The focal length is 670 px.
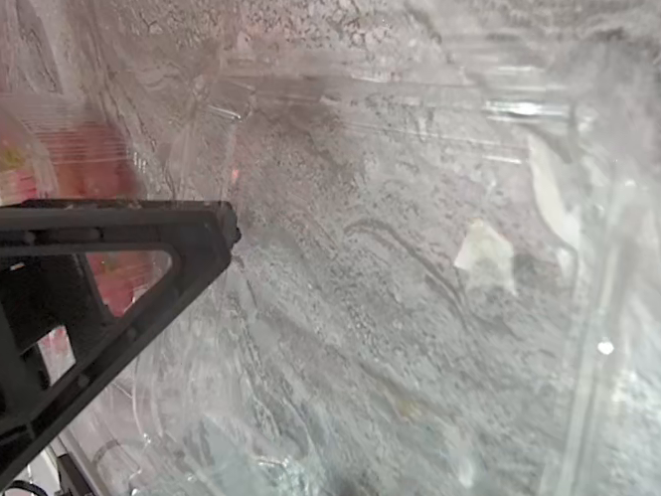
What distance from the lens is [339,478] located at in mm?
246

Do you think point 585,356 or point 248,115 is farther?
point 248,115

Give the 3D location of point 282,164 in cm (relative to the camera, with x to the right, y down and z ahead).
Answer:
(-1.7, -2.9, 23.4)

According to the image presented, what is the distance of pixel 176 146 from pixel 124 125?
6.5 cm

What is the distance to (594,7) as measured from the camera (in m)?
0.13

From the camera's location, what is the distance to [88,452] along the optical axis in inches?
21.95

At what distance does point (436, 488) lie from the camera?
0.20 m

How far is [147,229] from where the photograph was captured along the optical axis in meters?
0.17

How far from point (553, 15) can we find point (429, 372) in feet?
0.32

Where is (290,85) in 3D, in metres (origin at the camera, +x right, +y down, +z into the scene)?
(-0.013, -0.051, 0.219)

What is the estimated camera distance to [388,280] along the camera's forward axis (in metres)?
0.20

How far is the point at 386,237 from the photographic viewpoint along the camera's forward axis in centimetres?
19.7

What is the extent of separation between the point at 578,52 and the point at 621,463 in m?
0.08

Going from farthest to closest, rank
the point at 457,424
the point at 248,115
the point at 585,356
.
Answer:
1. the point at 248,115
2. the point at 457,424
3. the point at 585,356

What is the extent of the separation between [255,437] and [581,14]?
0.22 metres

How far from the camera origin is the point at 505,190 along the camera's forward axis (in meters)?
0.16

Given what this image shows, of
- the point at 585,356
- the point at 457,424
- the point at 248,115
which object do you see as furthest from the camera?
the point at 248,115

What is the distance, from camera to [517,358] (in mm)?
167

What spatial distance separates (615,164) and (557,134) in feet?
0.05

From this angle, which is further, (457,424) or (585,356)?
(457,424)

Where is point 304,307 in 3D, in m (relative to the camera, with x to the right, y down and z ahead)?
(-0.009, 0.018, 0.241)
